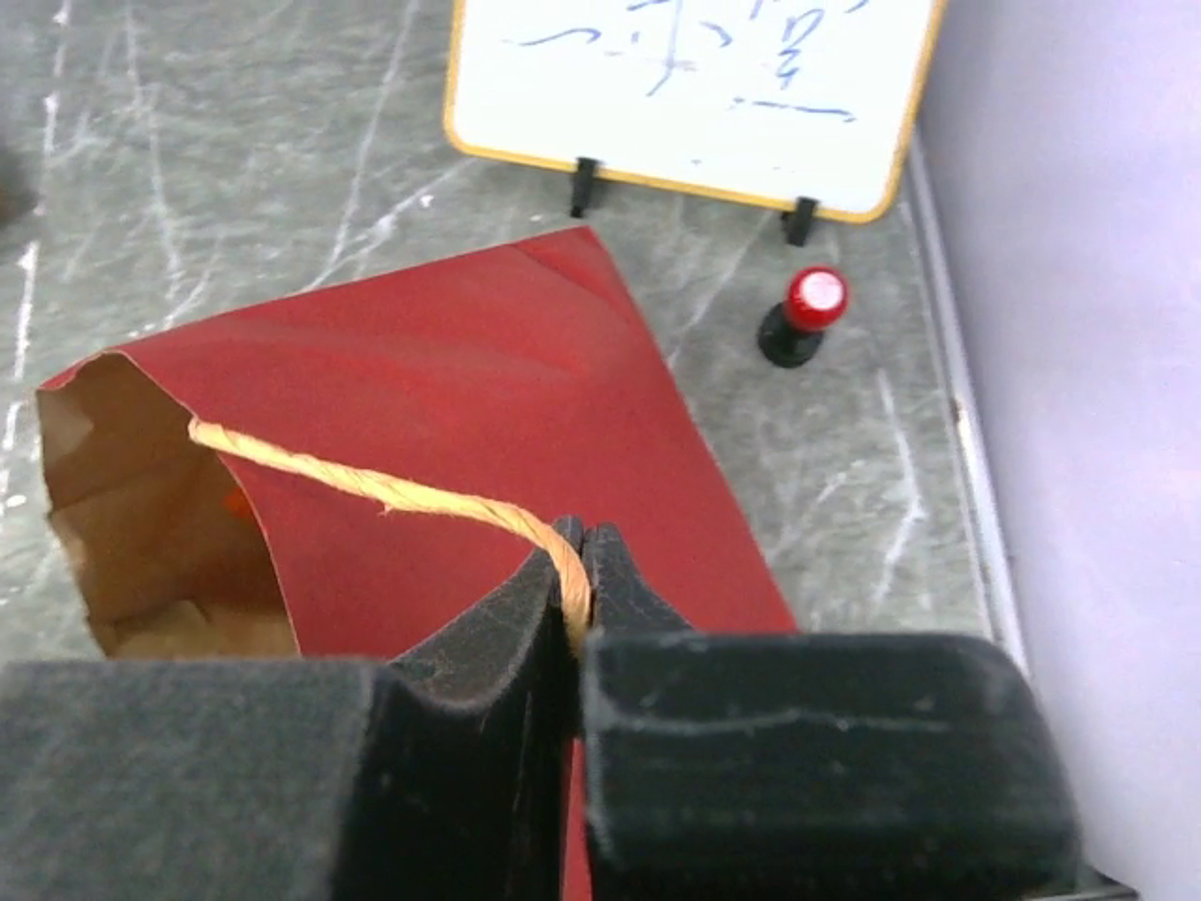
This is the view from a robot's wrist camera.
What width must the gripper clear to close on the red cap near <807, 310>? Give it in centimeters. 3.5cm
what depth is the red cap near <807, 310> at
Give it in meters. 0.423m
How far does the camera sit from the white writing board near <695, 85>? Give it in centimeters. 46.9cm
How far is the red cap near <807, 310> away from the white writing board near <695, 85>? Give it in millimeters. 170mm
